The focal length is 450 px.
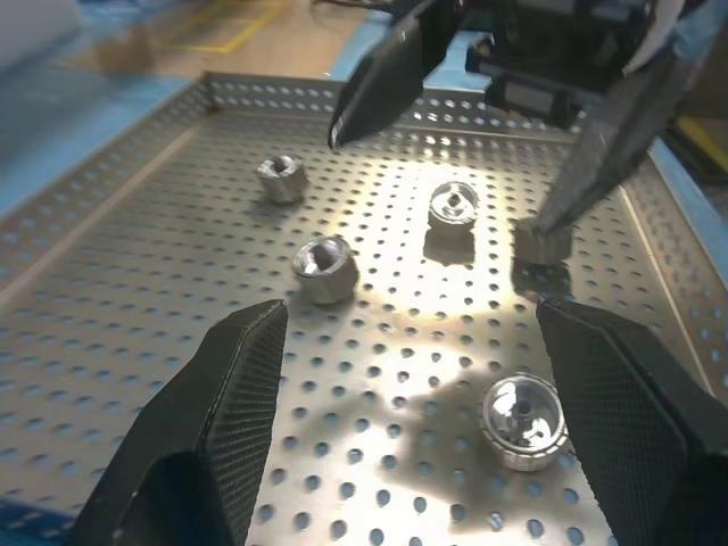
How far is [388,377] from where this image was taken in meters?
0.221

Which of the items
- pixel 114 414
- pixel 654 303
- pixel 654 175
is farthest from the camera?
pixel 654 175

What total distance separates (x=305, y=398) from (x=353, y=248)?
0.383ft

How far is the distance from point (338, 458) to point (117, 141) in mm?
299

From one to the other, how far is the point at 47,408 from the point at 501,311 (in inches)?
9.32

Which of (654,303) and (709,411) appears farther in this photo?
(654,303)

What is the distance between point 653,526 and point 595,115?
103mm

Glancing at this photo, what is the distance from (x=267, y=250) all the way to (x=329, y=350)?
9.5 centimetres

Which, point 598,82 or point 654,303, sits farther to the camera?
point 654,303

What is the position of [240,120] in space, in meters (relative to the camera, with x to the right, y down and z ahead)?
(-0.126, -0.162, 0.451)

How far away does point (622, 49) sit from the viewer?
0.468ft

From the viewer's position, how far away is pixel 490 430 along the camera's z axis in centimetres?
18.3

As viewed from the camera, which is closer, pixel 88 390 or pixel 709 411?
pixel 709 411

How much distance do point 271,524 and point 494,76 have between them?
7.66 inches

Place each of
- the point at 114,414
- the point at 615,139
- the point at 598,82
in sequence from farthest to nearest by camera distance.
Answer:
the point at 114,414 → the point at 598,82 → the point at 615,139

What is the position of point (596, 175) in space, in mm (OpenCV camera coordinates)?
(59, -26, 111)

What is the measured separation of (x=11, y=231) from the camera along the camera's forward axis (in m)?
0.265

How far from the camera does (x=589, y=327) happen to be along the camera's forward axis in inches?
3.16

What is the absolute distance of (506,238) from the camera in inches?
11.88

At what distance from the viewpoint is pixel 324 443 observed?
0.196 metres

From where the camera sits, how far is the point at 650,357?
7.0 centimetres

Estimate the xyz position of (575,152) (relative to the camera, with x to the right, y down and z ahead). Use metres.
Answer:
(0.058, -0.035, 0.121)

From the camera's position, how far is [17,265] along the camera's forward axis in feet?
0.884
